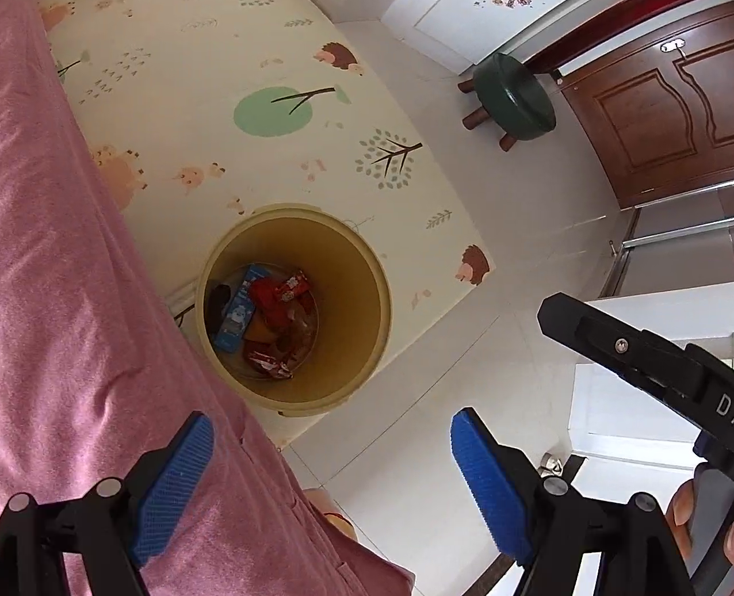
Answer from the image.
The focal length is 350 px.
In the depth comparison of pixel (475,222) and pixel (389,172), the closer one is pixel (389,172).
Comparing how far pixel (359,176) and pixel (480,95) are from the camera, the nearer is pixel (359,176).
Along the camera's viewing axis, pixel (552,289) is 124 centimeters out.
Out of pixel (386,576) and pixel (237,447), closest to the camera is pixel (237,447).
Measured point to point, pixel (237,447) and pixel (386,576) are 22 centimeters apart.
